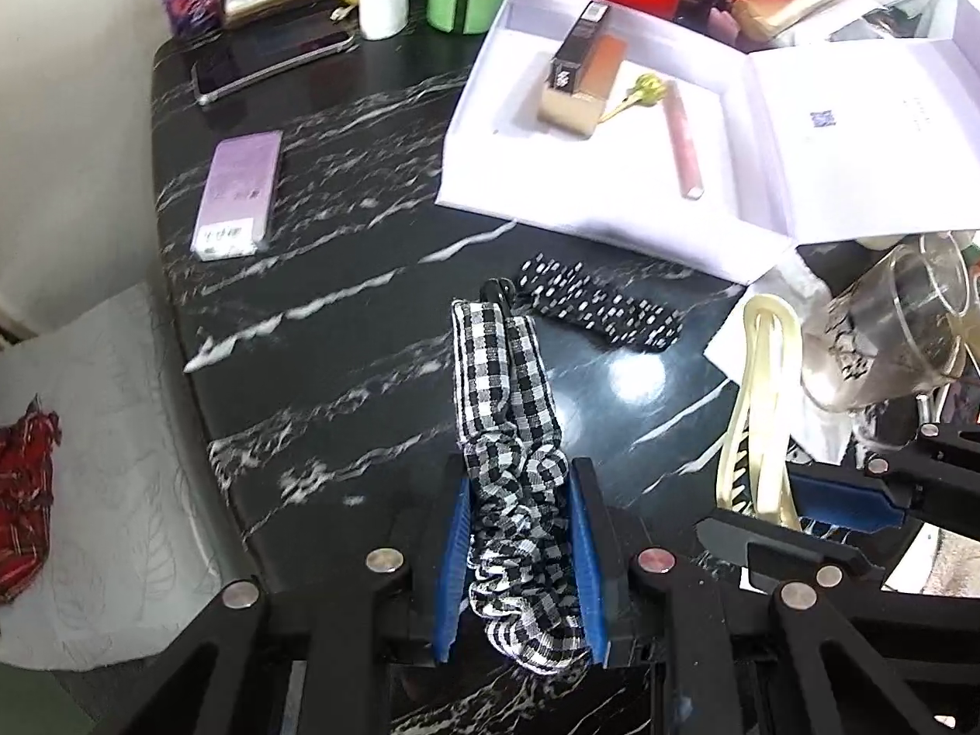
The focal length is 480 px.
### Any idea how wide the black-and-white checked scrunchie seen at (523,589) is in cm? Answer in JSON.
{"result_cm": 2.1}

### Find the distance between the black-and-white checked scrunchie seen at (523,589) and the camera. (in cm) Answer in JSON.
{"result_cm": 10.3}

